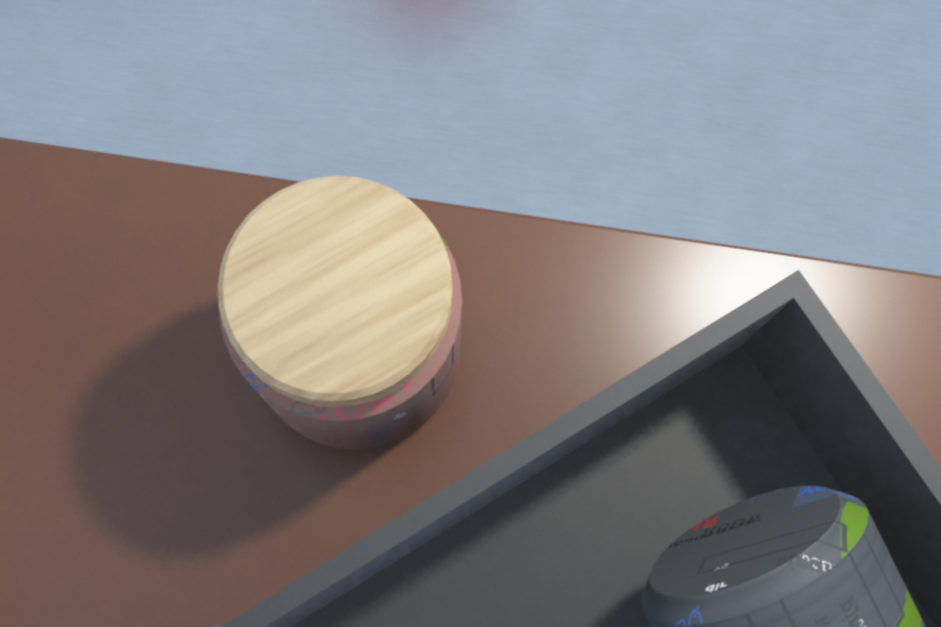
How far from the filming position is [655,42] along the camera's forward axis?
1.303 meters

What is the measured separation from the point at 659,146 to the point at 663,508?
0.885 m

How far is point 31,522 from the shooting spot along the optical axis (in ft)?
1.426

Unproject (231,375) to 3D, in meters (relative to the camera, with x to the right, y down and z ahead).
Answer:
(-0.093, 0.024, 0.450)

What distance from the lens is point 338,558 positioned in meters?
0.360

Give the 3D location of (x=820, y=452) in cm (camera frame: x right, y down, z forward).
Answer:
(13.3, 5.3, 43.7)

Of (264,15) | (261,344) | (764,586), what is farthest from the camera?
(264,15)

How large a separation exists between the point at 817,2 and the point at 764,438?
100.5 cm

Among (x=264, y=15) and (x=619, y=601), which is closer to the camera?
(x=619, y=601)

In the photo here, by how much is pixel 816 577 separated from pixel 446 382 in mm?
147

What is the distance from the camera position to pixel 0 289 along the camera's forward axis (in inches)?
17.99

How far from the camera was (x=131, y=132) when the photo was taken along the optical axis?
1267mm

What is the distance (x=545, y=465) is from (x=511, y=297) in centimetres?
7.1

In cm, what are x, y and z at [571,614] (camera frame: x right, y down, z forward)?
(3.8, 11.1, 42.6)

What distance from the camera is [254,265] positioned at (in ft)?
1.189

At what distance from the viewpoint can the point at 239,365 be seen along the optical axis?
37.4 centimetres

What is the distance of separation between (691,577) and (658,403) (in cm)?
10.5

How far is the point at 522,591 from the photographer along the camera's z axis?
428 millimetres

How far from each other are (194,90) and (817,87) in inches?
27.40

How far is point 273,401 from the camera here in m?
0.372

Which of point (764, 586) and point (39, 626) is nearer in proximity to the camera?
point (764, 586)

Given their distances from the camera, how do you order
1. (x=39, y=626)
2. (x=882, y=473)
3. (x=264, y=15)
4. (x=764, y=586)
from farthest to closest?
(x=264, y=15) > (x=39, y=626) > (x=882, y=473) > (x=764, y=586)

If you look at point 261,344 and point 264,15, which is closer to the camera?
point 261,344
